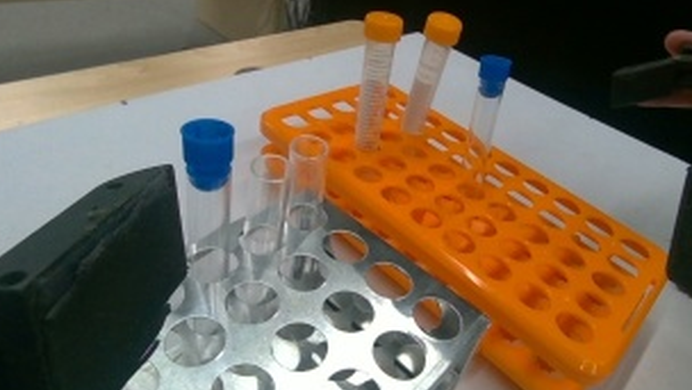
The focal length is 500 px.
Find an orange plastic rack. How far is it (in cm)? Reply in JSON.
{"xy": [545, 263], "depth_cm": 25.9}
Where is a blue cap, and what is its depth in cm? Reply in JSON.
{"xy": [208, 133], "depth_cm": 15.8}
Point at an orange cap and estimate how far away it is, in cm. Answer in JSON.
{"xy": [381, 21], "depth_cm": 26.9}
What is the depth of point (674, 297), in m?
0.330
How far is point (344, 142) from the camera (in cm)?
31.3
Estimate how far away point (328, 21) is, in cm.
151.4
